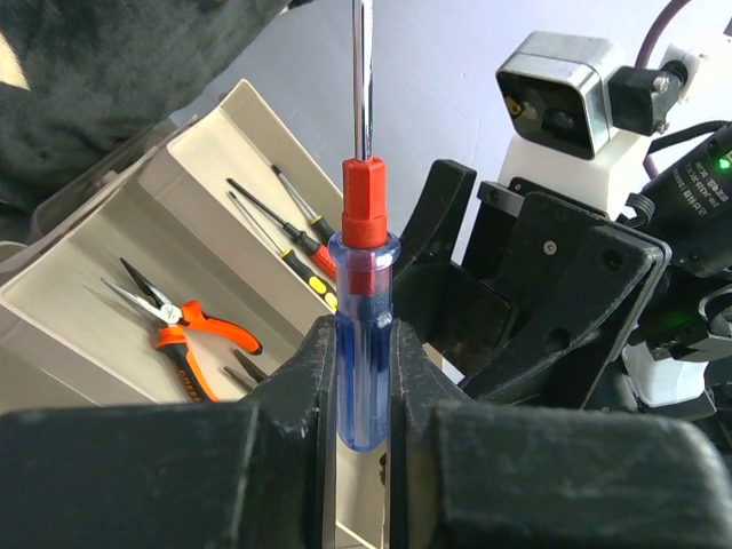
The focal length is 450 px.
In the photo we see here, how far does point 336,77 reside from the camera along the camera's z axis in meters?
0.665

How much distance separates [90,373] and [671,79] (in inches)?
13.23

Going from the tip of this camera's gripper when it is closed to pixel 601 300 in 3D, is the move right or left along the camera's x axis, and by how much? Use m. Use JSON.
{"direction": "right", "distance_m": 0.084}

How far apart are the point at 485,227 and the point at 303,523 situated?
17.9cm

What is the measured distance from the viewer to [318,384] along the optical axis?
0.295 ft

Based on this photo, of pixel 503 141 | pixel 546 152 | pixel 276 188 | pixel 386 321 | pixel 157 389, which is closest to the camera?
pixel 386 321

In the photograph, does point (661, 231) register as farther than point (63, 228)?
No

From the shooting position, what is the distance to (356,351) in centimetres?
13.3

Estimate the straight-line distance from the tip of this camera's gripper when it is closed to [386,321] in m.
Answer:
0.018

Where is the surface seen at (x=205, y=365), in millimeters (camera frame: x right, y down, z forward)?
(-141, 78, 392)

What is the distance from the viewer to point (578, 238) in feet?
0.578

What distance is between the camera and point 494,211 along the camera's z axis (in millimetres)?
218

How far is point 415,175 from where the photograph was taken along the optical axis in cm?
74.0

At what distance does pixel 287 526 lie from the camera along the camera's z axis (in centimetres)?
6.3

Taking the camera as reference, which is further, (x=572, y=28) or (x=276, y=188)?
(x=572, y=28)

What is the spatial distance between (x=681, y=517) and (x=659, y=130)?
0.168 m

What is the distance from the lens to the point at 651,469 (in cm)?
3.2

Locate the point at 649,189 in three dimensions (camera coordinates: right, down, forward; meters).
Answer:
(0.140, -0.043, 0.220)

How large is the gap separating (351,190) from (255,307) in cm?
36.9

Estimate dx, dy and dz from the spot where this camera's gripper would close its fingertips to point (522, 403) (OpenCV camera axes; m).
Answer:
(0.066, 0.035, 0.033)

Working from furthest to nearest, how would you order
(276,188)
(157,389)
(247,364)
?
(276,188) > (247,364) > (157,389)

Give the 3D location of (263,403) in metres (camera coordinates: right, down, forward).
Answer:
(-0.018, 0.022, 0.079)

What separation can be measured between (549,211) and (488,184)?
0.037m

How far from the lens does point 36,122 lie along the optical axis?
14.22 inches

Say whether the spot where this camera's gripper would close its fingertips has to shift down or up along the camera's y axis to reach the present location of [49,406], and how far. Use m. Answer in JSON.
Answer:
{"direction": "down", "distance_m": 0.071}

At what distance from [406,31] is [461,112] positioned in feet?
0.459

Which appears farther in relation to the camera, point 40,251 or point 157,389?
point 157,389
